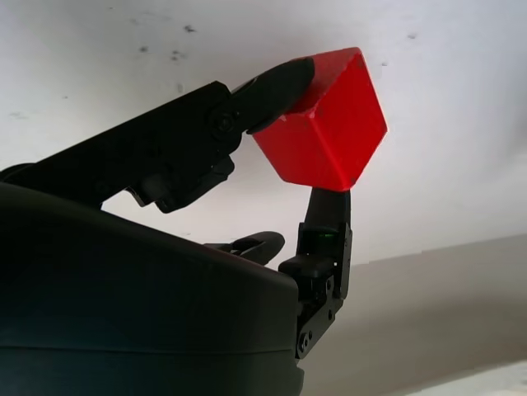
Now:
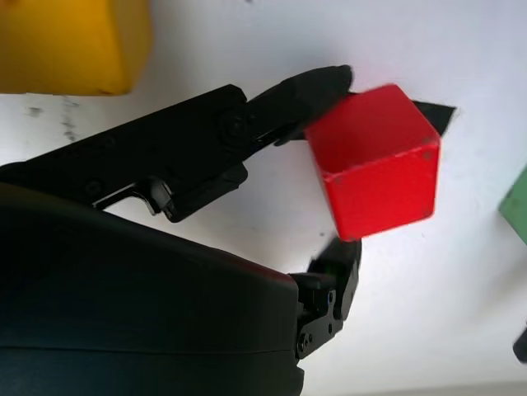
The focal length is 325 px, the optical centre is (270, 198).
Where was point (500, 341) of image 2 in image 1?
[515, 190]
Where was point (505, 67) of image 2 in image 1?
out of view
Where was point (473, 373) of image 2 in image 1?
[484, 228]
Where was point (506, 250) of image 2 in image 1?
out of view
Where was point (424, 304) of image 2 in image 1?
[458, 148]
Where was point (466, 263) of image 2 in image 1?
[505, 94]
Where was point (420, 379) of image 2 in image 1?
[439, 238]
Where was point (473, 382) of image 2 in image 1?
[483, 239]
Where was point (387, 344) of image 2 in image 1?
[417, 199]
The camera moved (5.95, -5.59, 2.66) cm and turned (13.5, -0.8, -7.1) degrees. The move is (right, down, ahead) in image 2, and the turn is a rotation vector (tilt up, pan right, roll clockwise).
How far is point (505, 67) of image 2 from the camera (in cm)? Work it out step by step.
Match in image 1: out of view, so can't triangulate
Depth ≈ 15.3 cm
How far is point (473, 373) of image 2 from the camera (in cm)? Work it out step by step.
Match in image 1: (484, 228)
Lens distortion: small
With the camera's turn undone = (484, 228) rotated by (-13.5, 0.8, 7.1) degrees = (494, 338)
Shift in y = 338 - 373 = -35 px
Pixels from centre = 338 - 198 = 140 px
Depth = (focal length * move down - pixels from centre * move ahead) / shift = (325 * (-5.59) - 140 * 2.66) / (-35) = (-1816.75 - 372.4) / (-35) = -2189.15 / (-35) = 62.5 cm
